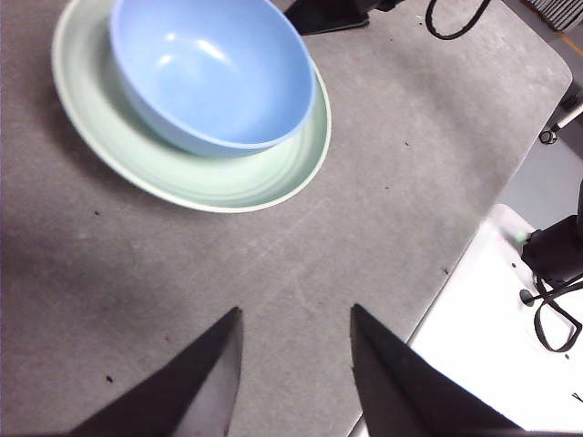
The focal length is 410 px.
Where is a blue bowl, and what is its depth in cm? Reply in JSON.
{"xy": [217, 75], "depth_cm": 36.9}
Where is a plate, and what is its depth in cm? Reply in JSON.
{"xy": [253, 182], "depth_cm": 37.1}
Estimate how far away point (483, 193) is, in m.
0.510
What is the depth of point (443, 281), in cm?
41.9
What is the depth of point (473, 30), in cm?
69.6
